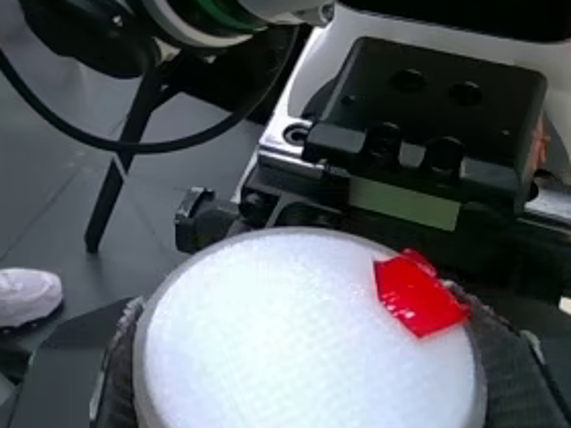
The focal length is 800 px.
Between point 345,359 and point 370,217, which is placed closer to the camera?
point 345,359

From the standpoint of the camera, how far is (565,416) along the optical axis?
0.070 meters

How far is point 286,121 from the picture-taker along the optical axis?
0.142m

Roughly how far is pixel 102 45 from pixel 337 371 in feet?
0.899

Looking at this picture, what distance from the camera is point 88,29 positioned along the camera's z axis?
0.325 m

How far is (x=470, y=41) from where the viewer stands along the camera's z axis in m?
0.142

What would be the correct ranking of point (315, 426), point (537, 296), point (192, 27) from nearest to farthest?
point (315, 426) < point (537, 296) < point (192, 27)

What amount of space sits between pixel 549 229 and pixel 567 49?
3.3 cm

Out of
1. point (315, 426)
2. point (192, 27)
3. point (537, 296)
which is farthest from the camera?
point (192, 27)

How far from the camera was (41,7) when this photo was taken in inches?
12.78

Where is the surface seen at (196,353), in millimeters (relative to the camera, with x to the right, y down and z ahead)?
(-9, 15, 83)

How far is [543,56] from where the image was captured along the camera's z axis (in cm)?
14.2

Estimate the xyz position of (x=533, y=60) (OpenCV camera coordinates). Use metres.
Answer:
(0.042, -0.026, 0.143)

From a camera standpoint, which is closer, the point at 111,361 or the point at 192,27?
the point at 111,361

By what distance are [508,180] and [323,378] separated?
0.186 feet

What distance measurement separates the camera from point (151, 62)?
34.0 centimetres

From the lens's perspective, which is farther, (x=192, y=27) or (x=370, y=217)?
(x=192, y=27)

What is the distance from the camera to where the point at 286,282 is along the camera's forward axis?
0.092 m

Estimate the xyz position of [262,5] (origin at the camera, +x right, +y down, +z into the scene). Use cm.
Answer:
(-0.9, -7.7, 30.1)

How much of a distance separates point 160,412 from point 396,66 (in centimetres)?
8.3

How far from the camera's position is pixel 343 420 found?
79 millimetres

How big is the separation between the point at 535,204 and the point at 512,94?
0.065ft

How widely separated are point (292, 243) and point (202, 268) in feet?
0.038
